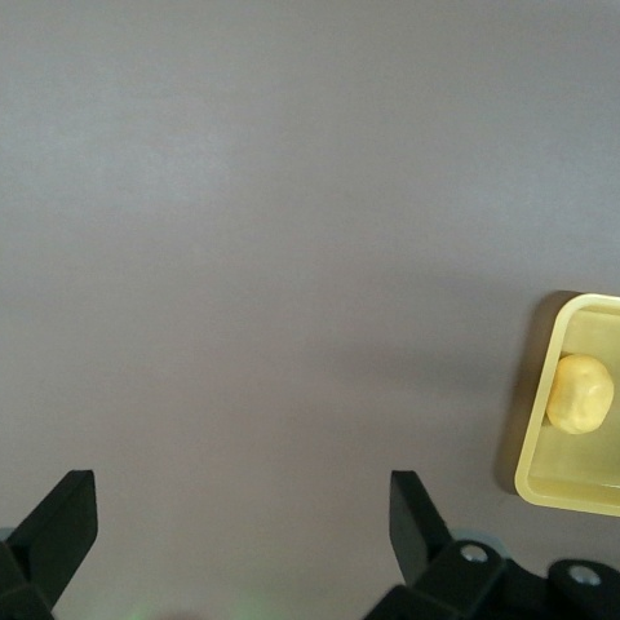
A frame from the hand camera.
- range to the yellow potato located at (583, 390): 21 inches
